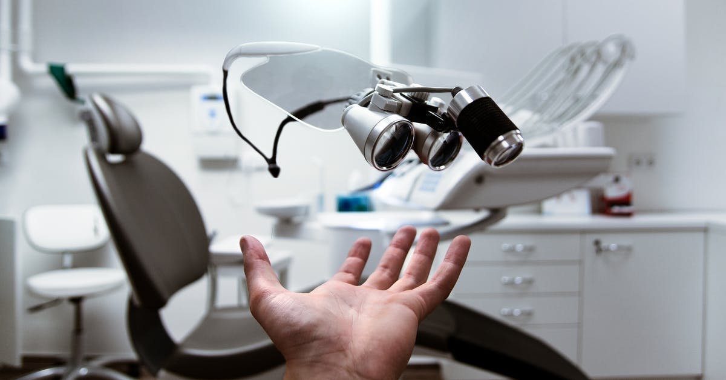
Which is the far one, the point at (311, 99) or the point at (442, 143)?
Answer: the point at (311, 99)
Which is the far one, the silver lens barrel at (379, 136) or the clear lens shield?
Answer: the clear lens shield
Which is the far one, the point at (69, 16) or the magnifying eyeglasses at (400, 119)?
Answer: the point at (69, 16)
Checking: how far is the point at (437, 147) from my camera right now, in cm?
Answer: 31.7 centimeters
